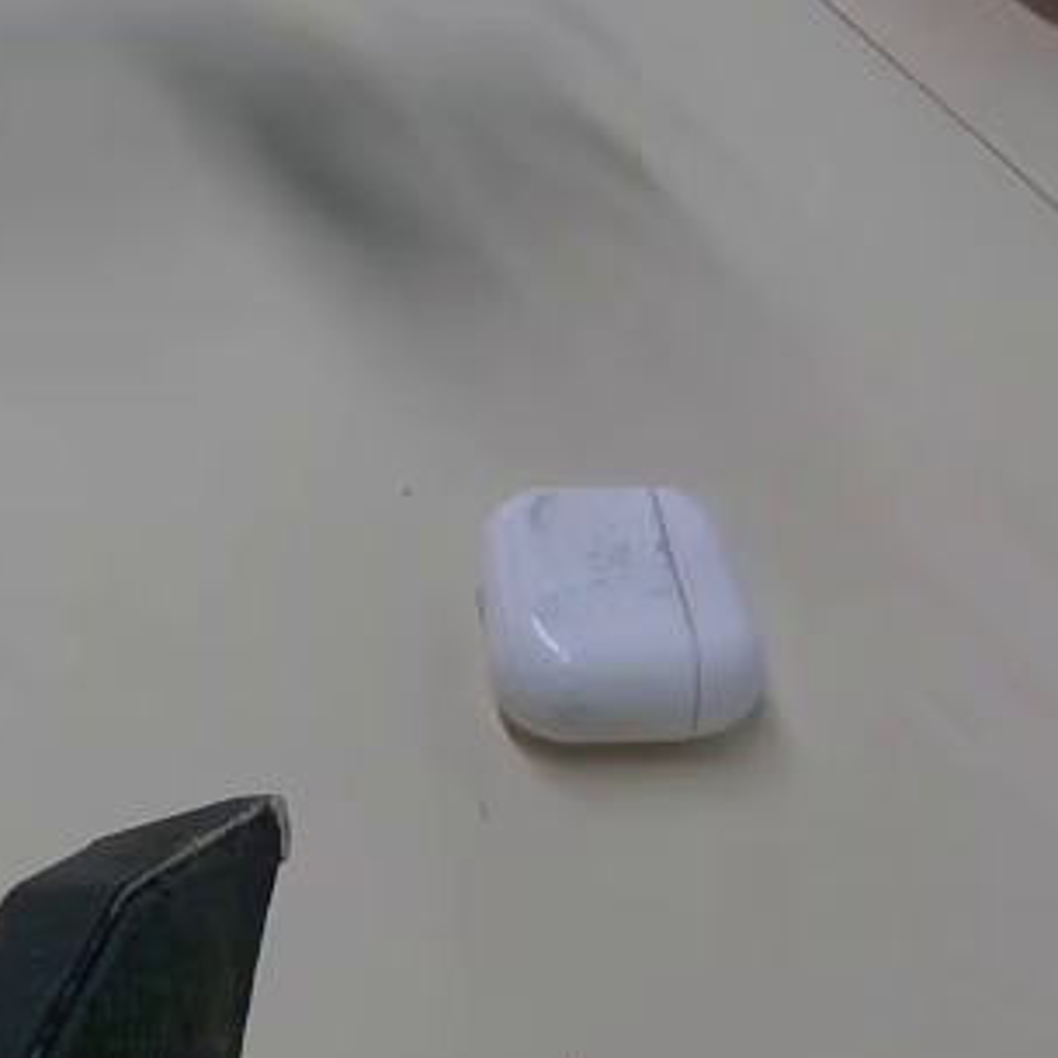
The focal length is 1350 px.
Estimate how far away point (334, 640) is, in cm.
22.3
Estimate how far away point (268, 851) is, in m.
0.10
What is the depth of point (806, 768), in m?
0.22
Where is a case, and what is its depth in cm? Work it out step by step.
Pixel: (619, 612)
Edge pixels: (480, 615), (751, 615)
Size in the image = 751 - 480 = 271 px
Real size ~ 4.4 cm
Depth = focal length * real size / size in the image = 1350 * 4.4 / 271 = 21.9 cm
